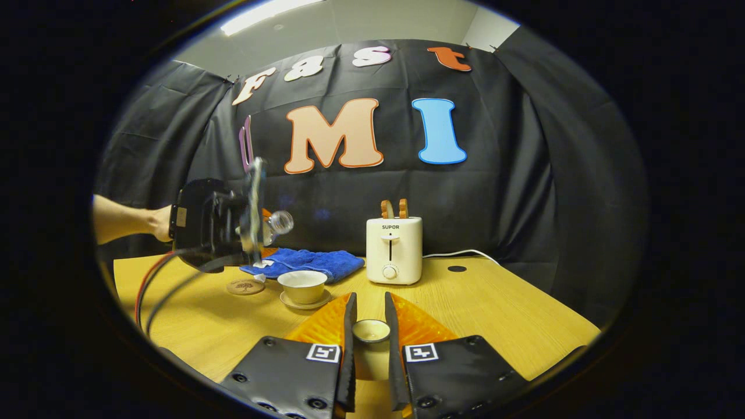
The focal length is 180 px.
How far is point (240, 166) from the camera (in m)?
0.73
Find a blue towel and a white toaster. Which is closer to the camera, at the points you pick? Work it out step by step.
Blue towel: at (337, 263), depth ≈ 46.3 cm
White toaster: at (394, 233), depth ≈ 39.7 cm
Depths: 39.7 < 46.3
Closer to the camera: white toaster
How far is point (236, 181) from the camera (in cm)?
74.2
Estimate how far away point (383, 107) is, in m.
0.59
